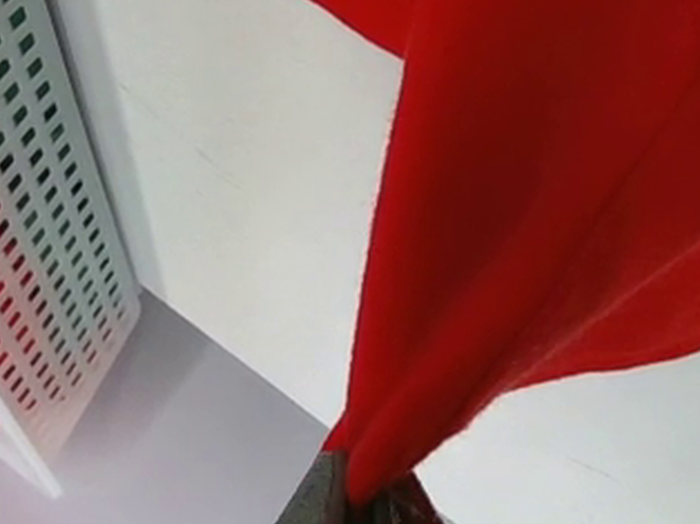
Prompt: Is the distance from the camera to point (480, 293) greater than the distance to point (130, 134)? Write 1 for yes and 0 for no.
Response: 0

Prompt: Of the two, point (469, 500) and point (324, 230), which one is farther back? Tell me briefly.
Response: I think point (469, 500).

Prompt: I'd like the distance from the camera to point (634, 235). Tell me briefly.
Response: Somewhere near 13.6 cm.

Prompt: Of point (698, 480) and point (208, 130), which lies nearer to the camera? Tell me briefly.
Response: That would be point (698, 480).

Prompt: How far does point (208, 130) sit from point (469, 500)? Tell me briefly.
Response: Approximately 18.2 cm.

